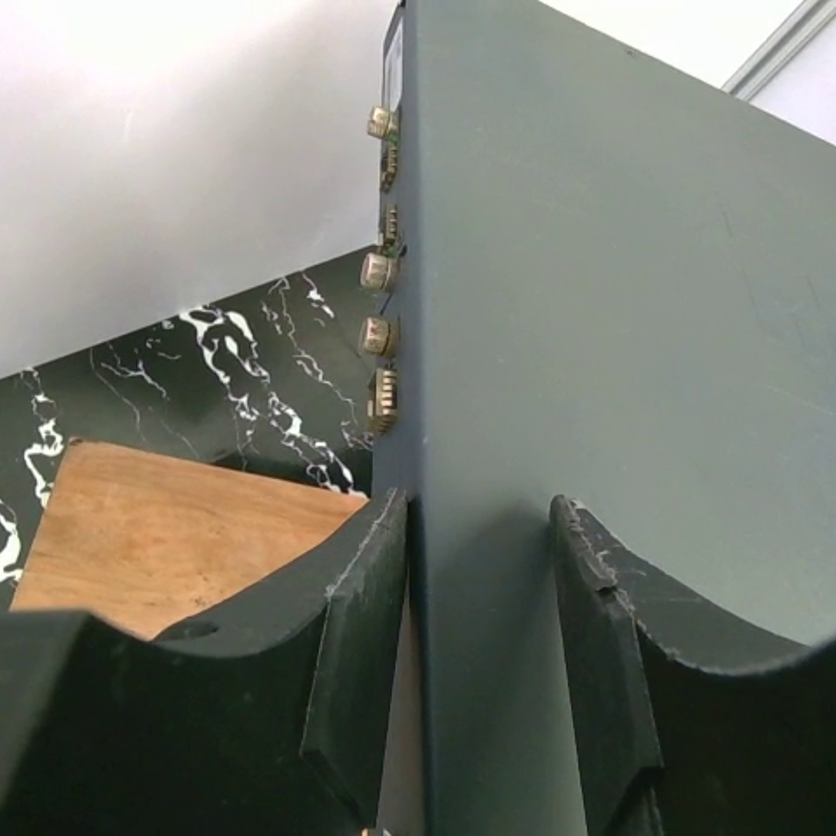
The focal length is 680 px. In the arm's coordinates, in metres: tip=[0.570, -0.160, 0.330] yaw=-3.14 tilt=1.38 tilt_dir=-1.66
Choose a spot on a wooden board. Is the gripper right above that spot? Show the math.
Wooden board: pixel (148, 539)
Spot straight below the gripper: (481, 512)
Offset right in the image ≈ -0.066 m
Offset up in the image ≈ 0.066 m (as if seen from straight overhead; perspective puts the point's pixel below the landing spot)
Image right, in the arm's axes = (cos(yaw), sin(yaw)) = (cos(-3.14), sin(-3.14)) = (-1.000, -0.002)
Image up, in the arm's axes = (-sin(yaw), cos(yaw)) = (0.002, -1.000)
Move = offset right · image right + offset up · image up = -0.066 · (-1.000, -0.002) + 0.066 · (0.002, -1.000) = (0.066, -0.066) m
New position = tip + move = (0.570, -0.160) + (0.066, -0.066) = (0.636, -0.226) m
Distance to move = √(0.066² + (-0.066)²) = 0.093 m
Lined up (within 0.02 m)? 0.093 ≥ 0.02, so no
